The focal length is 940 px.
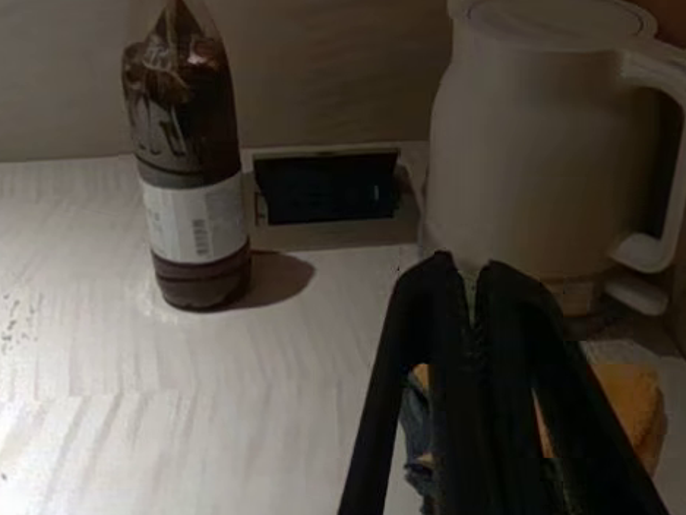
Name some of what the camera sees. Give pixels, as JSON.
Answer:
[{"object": "cloth", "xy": [632, 395]}]

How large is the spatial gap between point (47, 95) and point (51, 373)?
1.034 ft

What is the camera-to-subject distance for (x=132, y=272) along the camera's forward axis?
68.8 cm

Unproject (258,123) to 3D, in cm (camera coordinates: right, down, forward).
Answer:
(-7.2, -11.2, 82.3)

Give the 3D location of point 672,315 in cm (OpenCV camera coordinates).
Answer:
(20.9, 3.7, 59.0)

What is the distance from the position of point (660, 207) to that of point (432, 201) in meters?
0.147

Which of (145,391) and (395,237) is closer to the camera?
(145,391)

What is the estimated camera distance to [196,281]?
0.631 meters

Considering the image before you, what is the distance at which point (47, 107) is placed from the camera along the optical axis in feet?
2.700

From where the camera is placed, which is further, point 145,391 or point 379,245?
point 379,245

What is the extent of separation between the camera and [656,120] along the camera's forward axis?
543mm

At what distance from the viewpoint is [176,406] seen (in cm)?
56.0

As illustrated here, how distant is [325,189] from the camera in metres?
0.752

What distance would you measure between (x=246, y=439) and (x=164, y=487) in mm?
54

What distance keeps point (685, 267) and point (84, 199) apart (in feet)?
1.566

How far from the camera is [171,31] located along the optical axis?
0.566m

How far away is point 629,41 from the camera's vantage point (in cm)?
51.3
